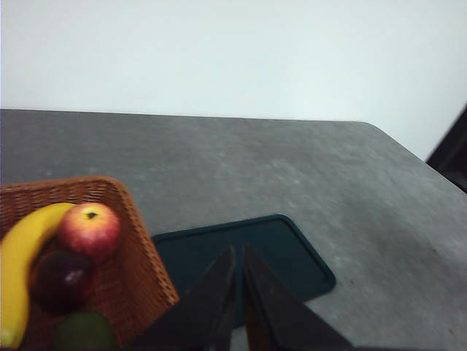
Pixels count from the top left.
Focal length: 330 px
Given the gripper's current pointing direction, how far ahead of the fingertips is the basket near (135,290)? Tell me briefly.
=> Around 8.5 inches to go.
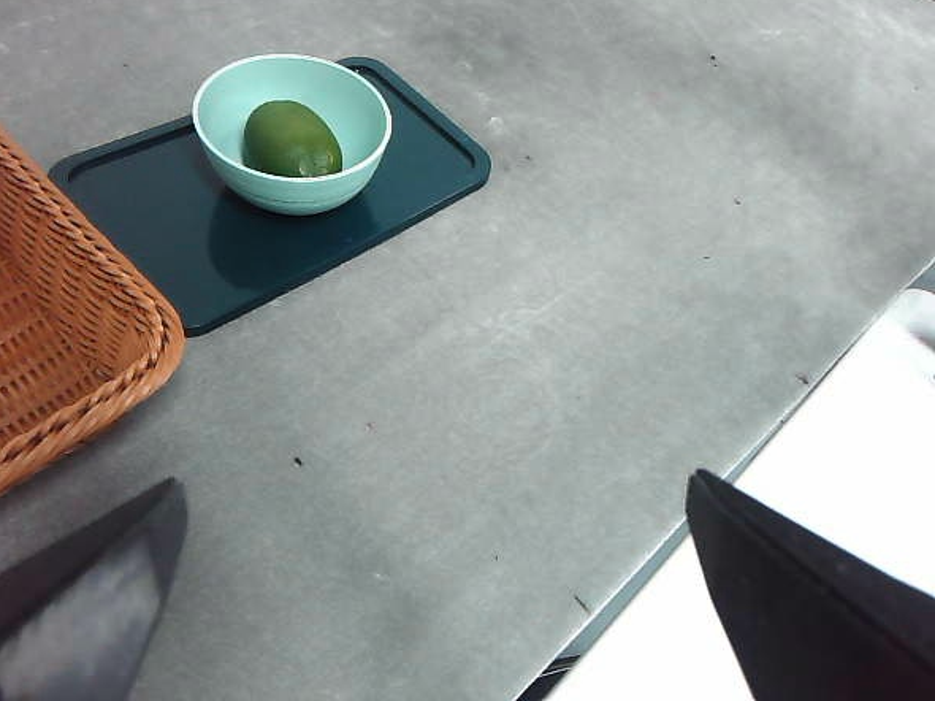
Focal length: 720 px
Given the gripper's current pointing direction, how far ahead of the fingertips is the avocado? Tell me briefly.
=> Around 14.3 inches to go.
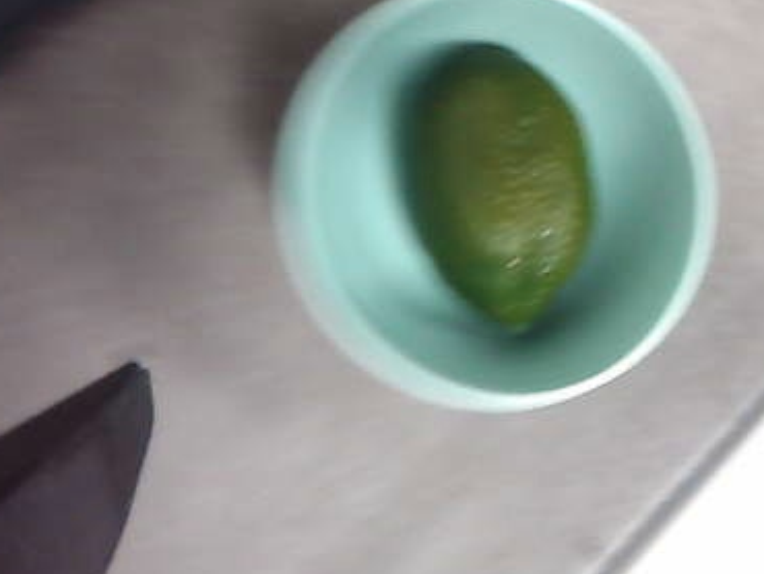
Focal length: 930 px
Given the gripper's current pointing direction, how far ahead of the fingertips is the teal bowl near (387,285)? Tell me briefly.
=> Around 6.3 inches to go.
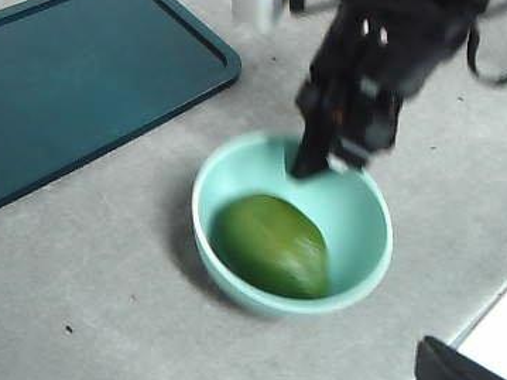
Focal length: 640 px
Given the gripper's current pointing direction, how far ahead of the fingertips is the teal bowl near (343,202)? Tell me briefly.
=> Around 11.0 inches to go.
